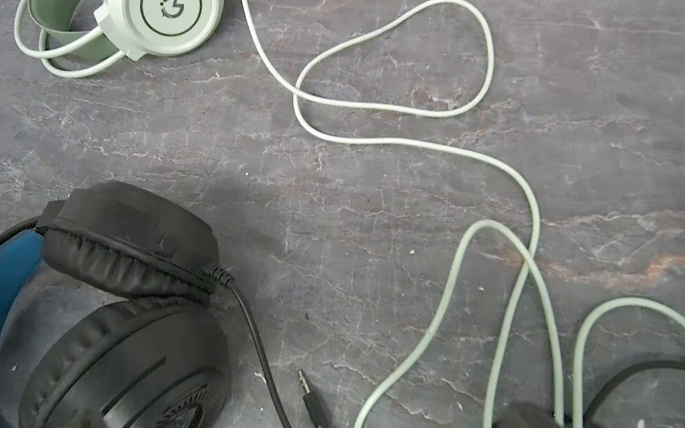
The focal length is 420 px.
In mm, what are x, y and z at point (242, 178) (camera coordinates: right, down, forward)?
(-80, -27, 324)

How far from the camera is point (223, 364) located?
22.1 cm

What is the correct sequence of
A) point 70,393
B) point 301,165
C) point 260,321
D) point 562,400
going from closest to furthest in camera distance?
point 70,393 < point 562,400 < point 260,321 < point 301,165

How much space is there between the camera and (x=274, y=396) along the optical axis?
257 mm

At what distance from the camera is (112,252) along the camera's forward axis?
21.4cm

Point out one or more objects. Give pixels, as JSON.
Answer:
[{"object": "black cable", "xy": [228, 278]}]

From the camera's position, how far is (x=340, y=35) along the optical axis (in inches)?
14.72

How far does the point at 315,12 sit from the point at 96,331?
12.43 inches

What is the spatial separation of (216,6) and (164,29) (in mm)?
50

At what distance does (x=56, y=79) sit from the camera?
38.7 centimetres

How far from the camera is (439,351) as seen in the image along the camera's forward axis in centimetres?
26.5

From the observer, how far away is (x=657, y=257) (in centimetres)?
27.8

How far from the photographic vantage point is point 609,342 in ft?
0.857

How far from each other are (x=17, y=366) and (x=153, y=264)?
6.30 inches

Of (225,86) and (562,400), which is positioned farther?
(225,86)

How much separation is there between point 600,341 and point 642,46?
221 mm

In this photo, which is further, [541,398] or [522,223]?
[522,223]

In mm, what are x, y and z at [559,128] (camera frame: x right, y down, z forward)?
(155, -60, 318)
